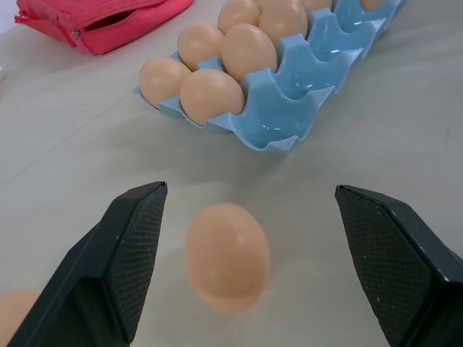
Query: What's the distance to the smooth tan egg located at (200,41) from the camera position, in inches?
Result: 9.0 in
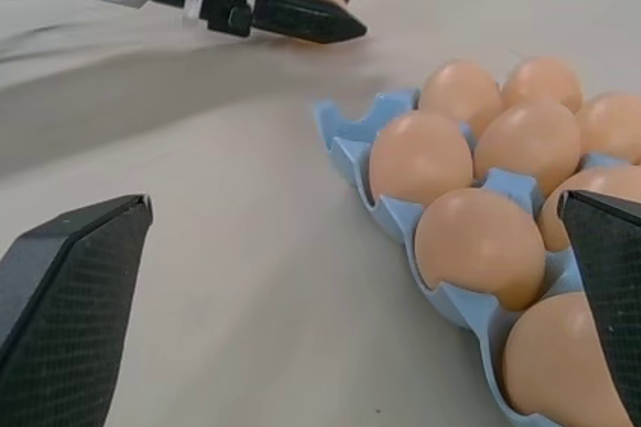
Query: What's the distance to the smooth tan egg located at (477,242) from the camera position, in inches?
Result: 7.3 in
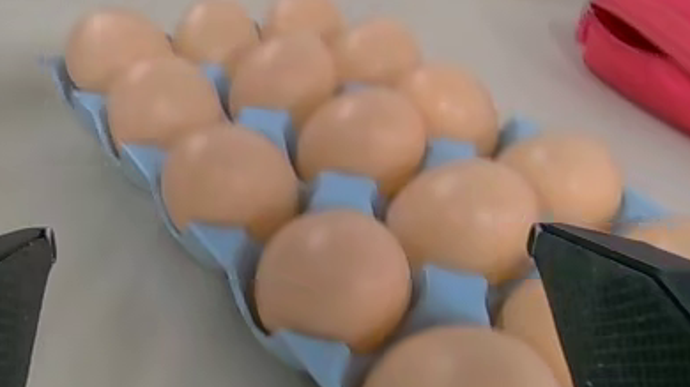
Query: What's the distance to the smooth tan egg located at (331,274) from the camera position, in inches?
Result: 7.0 in
